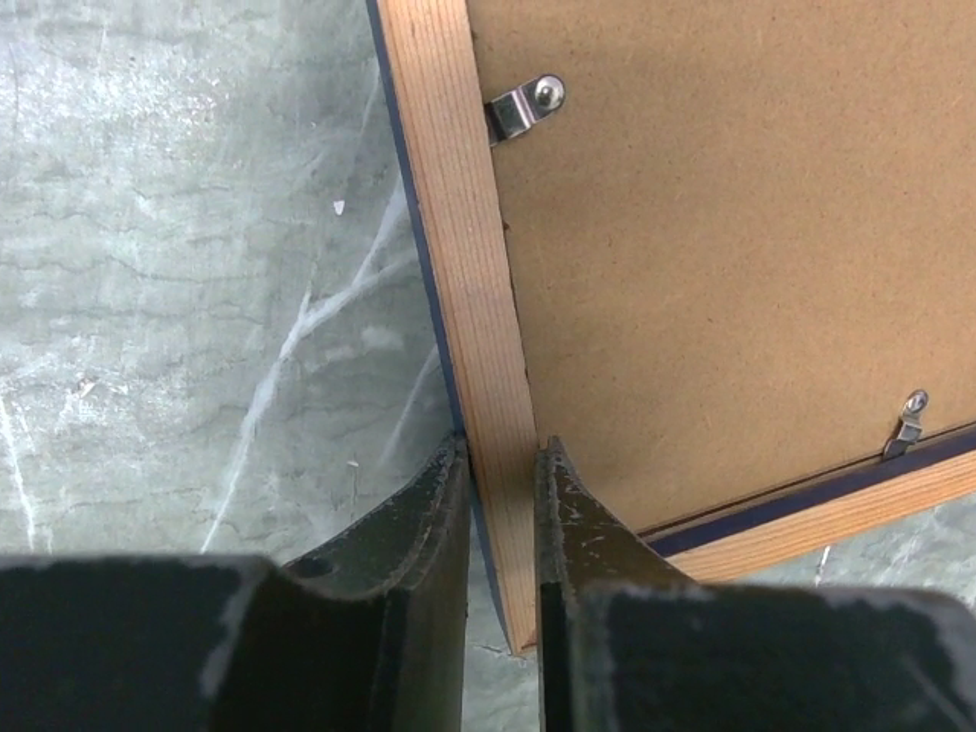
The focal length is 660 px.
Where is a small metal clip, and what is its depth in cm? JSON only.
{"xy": [513, 113], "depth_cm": 12.8}
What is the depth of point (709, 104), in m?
0.14
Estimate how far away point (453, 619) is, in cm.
9.4
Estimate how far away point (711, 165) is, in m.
0.14
